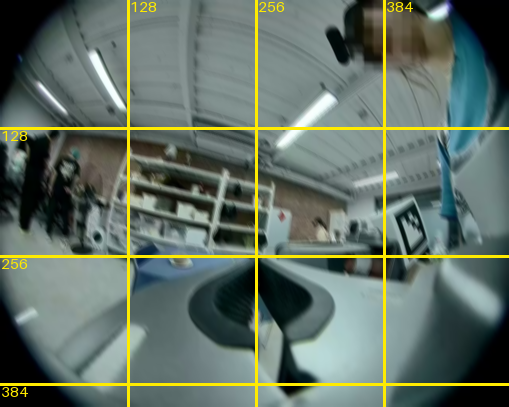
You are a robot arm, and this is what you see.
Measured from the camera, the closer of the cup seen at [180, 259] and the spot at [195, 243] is the cup seen at [180, 259].
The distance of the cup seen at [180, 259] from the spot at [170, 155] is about 203 cm.
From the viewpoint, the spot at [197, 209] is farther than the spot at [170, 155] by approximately 55 cm.
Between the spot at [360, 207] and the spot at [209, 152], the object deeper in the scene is the spot at [360, 207].
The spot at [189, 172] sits 197 cm from the camera.
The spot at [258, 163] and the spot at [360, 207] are 412 cm apart.
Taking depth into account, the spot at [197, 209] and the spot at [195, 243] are 92 cm apart.
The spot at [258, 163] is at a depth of 294 cm.
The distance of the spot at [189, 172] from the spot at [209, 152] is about 81 cm.
